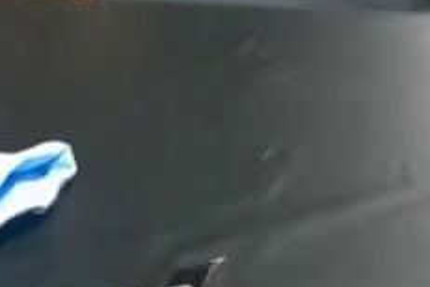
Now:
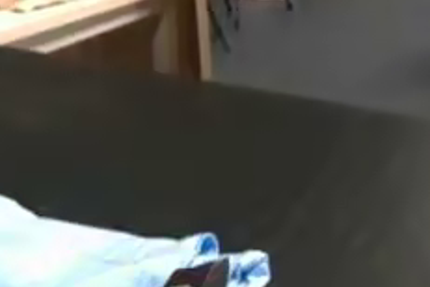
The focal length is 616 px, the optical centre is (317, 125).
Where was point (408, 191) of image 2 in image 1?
[248, 73]
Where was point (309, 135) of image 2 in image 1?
[151, 33]
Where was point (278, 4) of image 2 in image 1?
out of view
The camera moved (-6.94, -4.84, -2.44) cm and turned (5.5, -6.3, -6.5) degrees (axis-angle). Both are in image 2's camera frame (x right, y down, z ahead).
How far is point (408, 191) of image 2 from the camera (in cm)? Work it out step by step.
Same point in image 1: (248, 73)
Lens distortion: small
With the camera's turn undone = (248, 73) rotated by (-5.5, 6.3, 6.5) degrees = (319, 129)
Shift in x = 319 - 408 = -89 px
Pixels from centre = 319 - 317 = 2 px
Depth = (focal length * move right - pixels from centre * move ahead) / shift = (616 * (-6.94) - 2 * (-2.44)) / (-89) = (-4275.04 - (-4.88)) / (-89) = -4270.16 / (-89) = 48.0 cm
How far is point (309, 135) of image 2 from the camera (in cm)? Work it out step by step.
Same point in image 1: (151, 33)
Lens distortion: small
With the camera's turn undone = (151, 33) rotated by (-5.5, 6.3, 6.5) degrees = (231, 80)
Shift in x = 231 - 309 = -78 px
Pixels from centre = 231 - 317 = -86 px
Depth = (focal length * move right - pixels from centre * move ahead) / shift = (616 * (-6.94) - (-86) * (-2.44)) / (-78) = (-4275.04 - 209.84) / (-78) = -4484.88 / (-78) = 57.5 cm
